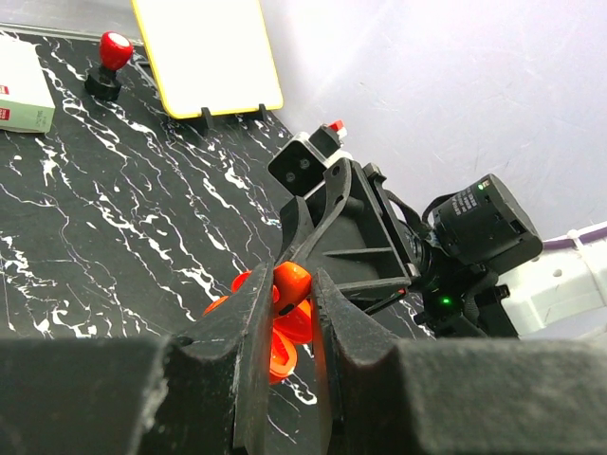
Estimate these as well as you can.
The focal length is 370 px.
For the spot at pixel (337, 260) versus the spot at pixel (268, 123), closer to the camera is the spot at pixel (337, 260).
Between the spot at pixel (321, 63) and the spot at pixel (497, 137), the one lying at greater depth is the spot at pixel (321, 63).
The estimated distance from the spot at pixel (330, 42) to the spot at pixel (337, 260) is 60.5 cm.
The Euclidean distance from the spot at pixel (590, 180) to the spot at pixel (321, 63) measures 49.1 cm.
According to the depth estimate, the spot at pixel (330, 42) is 68.8 cm from the camera.
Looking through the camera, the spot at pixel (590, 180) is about 55.5 cm away.
